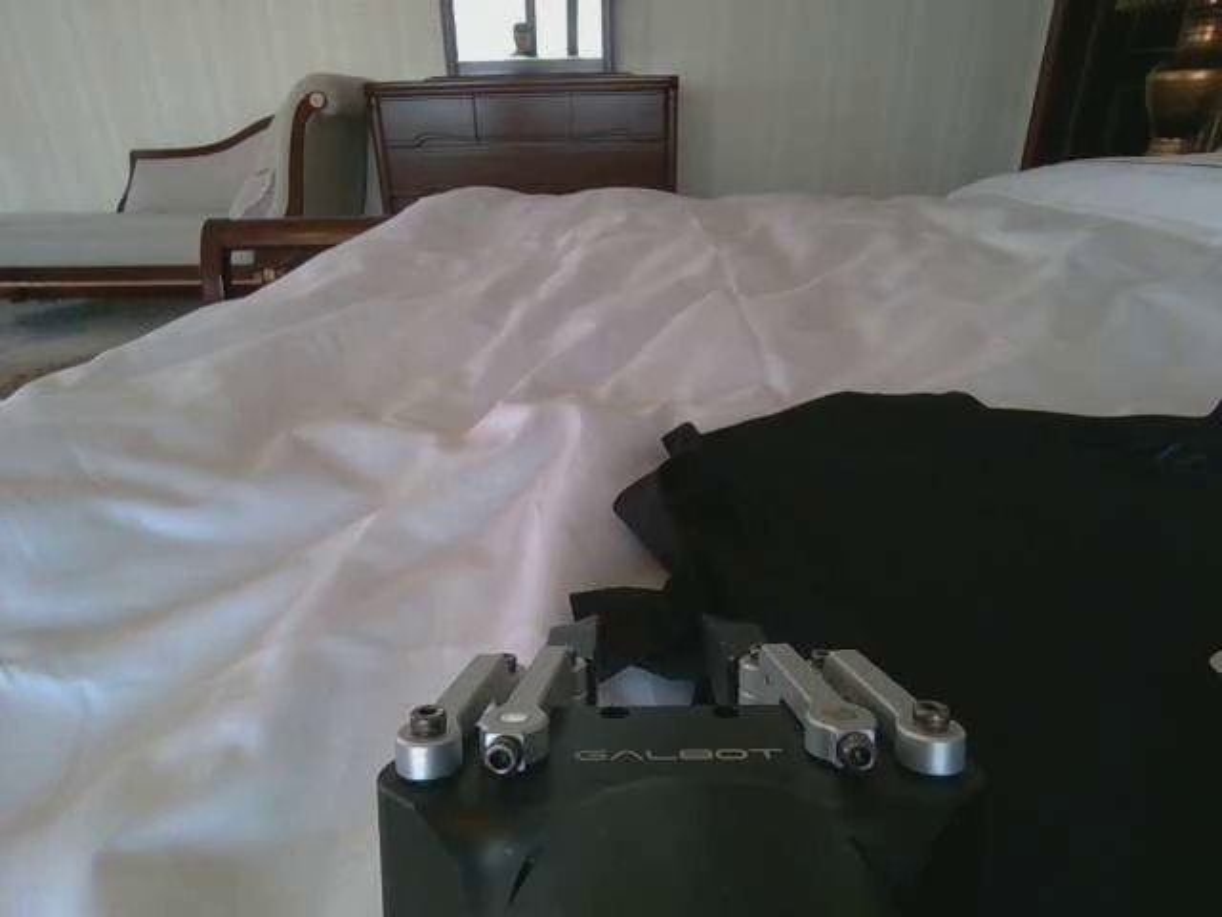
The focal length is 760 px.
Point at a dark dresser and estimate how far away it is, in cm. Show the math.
Position in the image: (545, 134)
Edges: (374, 148), (675, 130)
Apparent span = sqrt((675 - 374)^2 + (148 - 130)^2) = 302 px
Physical span: about 112.3 cm
Distance from the camera = focal length * physical span / apparent span = 760 * 112.3 / 302 = 282.6 cm
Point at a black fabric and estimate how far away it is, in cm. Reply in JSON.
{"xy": [1020, 558], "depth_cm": 29.5}
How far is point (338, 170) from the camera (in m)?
2.78
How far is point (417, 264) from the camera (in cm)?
82.0
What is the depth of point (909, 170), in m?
3.27
